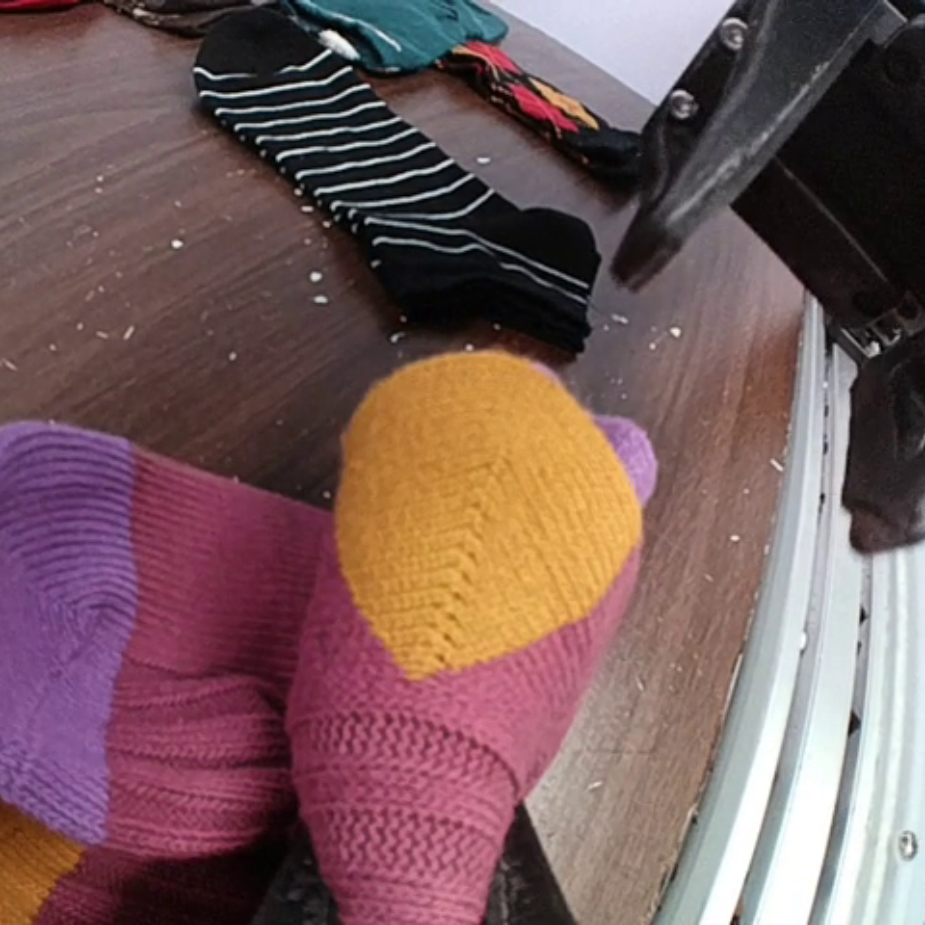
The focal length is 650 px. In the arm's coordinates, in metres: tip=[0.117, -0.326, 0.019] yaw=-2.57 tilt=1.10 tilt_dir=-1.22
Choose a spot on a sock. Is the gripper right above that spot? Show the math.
Sock: pixel (453, 251)
Going straight down, the gripper lands at: (414, 813)
Error right in the image: about 0.016 m
Error up in the image: about 0.166 m
Image right, in the arm's axes = (cos(yaw), sin(yaw)) = (cos(-2.57), sin(-2.57)) = (-0.841, -0.541)
Image up, in the arm's axes = (-sin(yaw), cos(yaw)) = (0.541, -0.841)
Move = error right * image right + error up * image up = 0.016 * (-0.841, -0.541) + 0.166 * (0.541, -0.841) = (0.076, -0.148) m
Goal = tip + move = (0.117, -0.326) + (0.076, -0.148) = (0.193, -0.474) m
Distance to move = sqrt(0.076^2 + (-0.148)^2) = 0.166 m
Lined up (within 0.02 m)? 0.166 >= 0.02, so no
